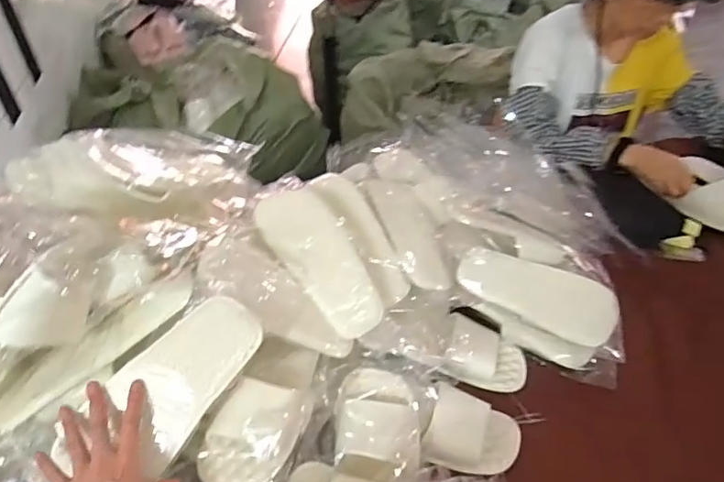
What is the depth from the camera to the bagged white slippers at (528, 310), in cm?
78.0
